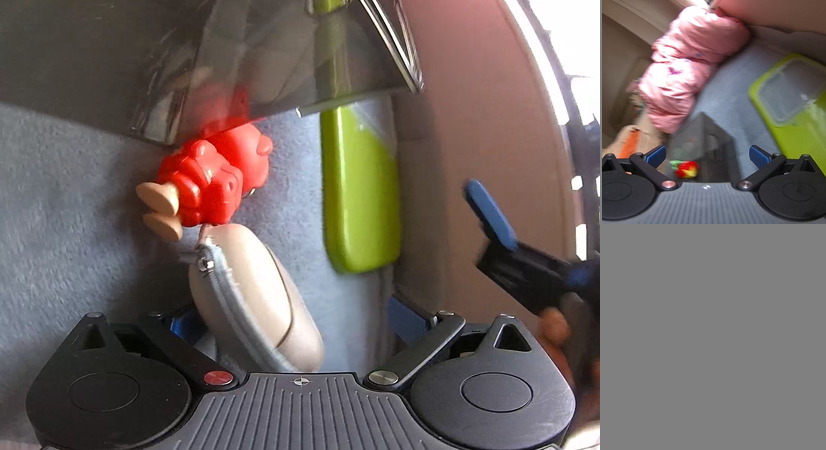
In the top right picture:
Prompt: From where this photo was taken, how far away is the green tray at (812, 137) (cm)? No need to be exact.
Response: 18 centimetres

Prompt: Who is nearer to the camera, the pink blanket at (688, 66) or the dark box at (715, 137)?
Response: The dark box

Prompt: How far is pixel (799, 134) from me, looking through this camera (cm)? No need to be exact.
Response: 21 centimetres

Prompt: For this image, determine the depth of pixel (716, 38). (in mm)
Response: 583 millimetres

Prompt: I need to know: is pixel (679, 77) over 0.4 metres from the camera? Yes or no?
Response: Yes

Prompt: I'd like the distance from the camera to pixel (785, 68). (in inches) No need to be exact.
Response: 14 inches

